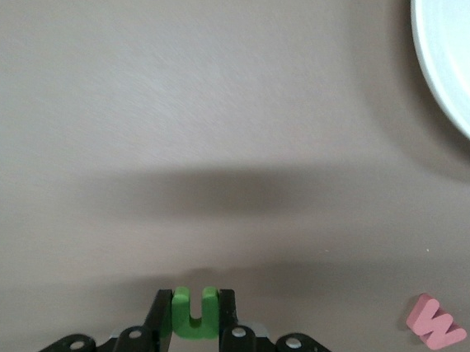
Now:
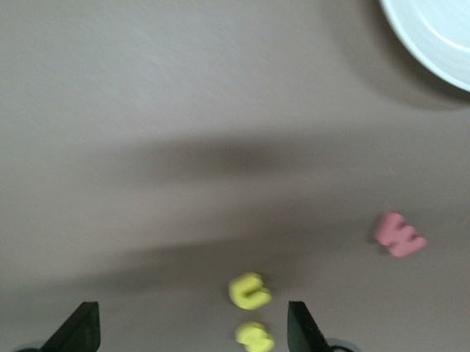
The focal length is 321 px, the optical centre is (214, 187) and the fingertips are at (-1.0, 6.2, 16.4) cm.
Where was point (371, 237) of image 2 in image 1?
[402, 322]
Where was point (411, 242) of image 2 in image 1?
[449, 333]
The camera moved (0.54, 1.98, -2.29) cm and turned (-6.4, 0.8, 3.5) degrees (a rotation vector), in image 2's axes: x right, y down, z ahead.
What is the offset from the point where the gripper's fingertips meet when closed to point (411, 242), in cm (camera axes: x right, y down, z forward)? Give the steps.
In image 1: (449, 333)
Lens distortion: small
Without the rotation = (449, 333) rotated by (6.4, -0.8, -3.5) degrees = (440, 277)
Shift in y = 277 - 242 = 35 px
Pixels from centre = 277 - 187 = 90 px
Depth = (focal length * move down - pixels from centre * move ahead) / shift = (321 * 1.98 - 90 * (-2.29)) / 35 = (635.58 - (-206.1)) / 35 = 841.68 / 35 = 24.0 cm
Right of the camera: about 14.9 cm
Down from the camera: about 4.2 cm
Offset = (right, down, depth) - fingertips = (14.9, 4.2, 24.0) - (-1.0, 6.2, 16.4) = (15.9, -2.0, 7.6) cm
Is that point where the fingertips would close? no
